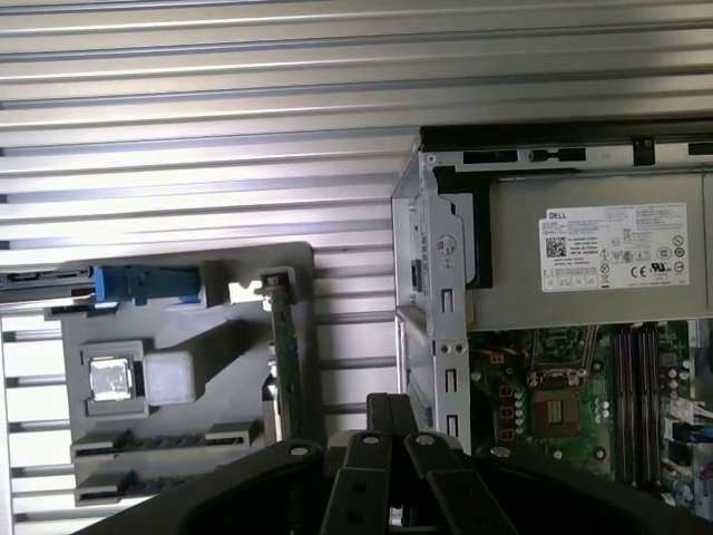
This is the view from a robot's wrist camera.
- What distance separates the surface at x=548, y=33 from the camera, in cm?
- 36.9 centimeters
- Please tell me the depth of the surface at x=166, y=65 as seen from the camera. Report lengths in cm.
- 37.2 centimeters
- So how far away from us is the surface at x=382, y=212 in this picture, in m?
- 0.374 meters
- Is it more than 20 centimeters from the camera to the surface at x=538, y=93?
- yes
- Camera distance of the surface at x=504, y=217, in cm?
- 22.1 centimeters
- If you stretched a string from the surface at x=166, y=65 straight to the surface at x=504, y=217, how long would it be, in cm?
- 31.7 centimeters
